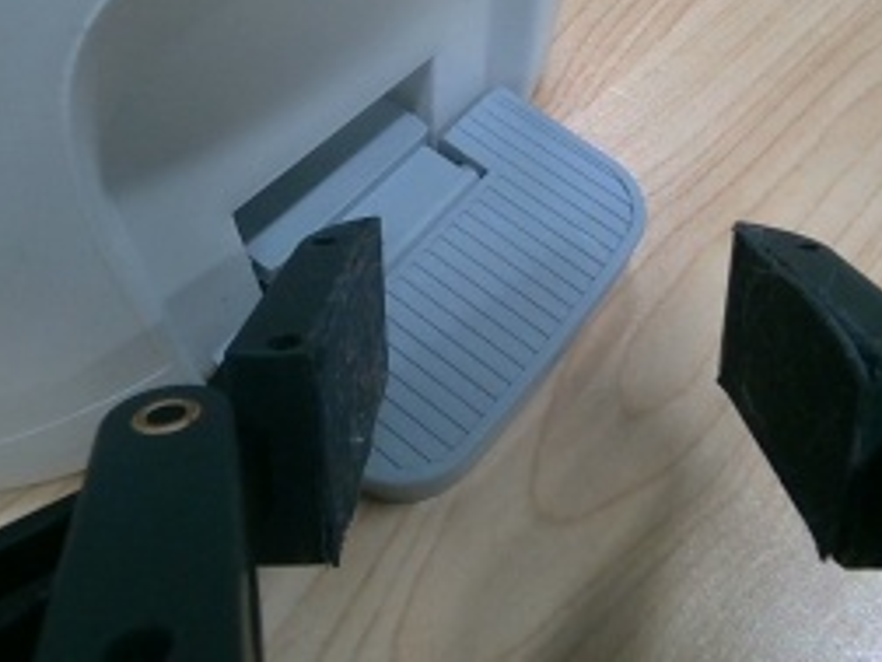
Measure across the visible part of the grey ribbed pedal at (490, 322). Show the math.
Real size ~ 2.9 cm
Edges: (397, 263), (551, 361)
Size in pixels = sqrt((551 - 397)**2 + (361 - 263)**2) = 183 px
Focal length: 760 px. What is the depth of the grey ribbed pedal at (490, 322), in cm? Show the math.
Distance = focal length * real size / size in pixels = 760 * 2.9 / 183 = 12.0 cm
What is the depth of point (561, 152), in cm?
13.4
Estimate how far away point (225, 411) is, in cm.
6.5
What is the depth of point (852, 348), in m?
0.072
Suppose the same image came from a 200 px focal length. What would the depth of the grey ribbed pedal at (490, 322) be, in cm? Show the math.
Distance = focal length * real size / size in pixels = 200 * 2.9 / 183 = 3.2 cm
